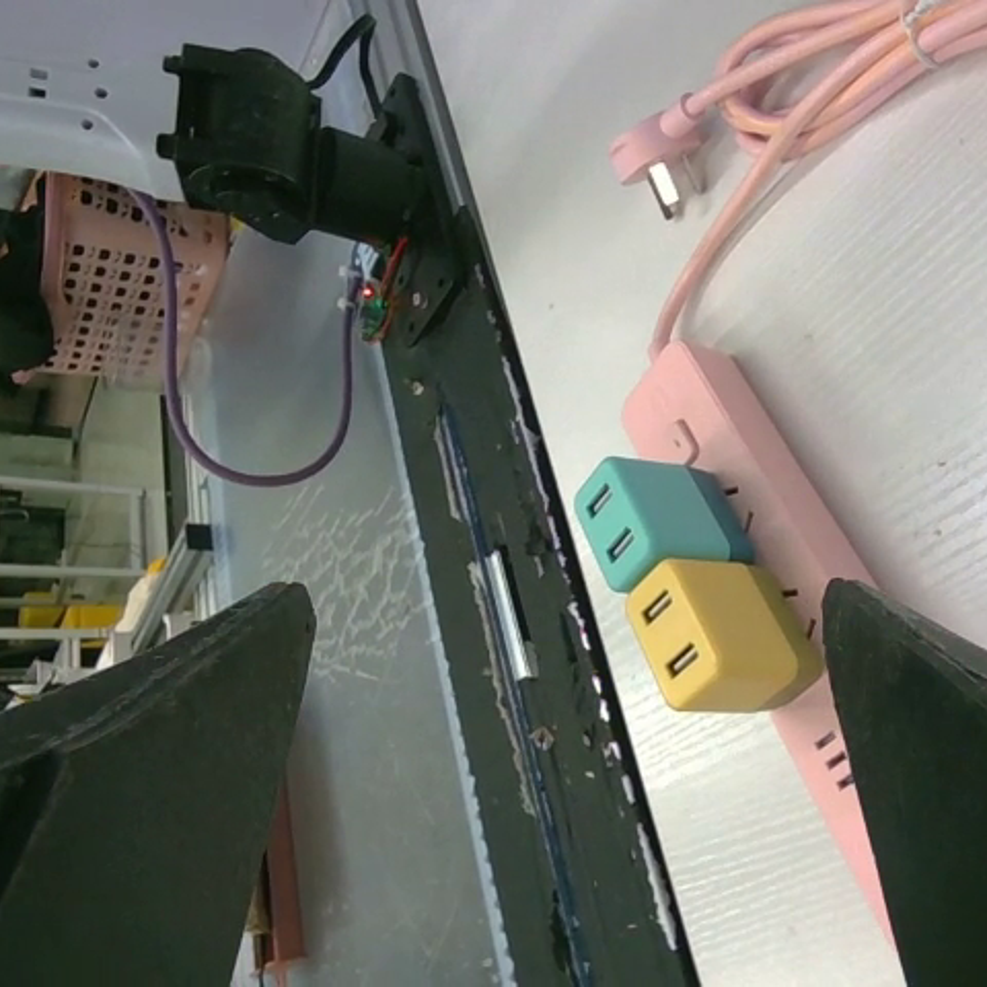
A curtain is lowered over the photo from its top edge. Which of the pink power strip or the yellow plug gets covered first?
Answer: The pink power strip.
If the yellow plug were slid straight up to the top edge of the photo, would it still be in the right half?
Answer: Yes.
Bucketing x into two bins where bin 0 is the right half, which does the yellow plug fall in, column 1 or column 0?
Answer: Column 0.
